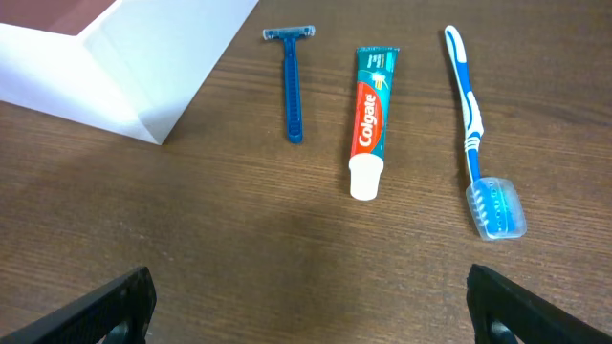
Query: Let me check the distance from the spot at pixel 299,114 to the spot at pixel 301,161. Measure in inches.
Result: 1.5 inches
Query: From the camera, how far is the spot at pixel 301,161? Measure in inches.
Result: 8.6 inches
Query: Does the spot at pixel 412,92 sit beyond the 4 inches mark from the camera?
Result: yes
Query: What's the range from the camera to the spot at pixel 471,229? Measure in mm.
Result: 186 millimetres
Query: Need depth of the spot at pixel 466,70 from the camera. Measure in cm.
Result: 24.0 centimetres
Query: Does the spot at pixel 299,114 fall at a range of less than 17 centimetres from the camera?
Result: no
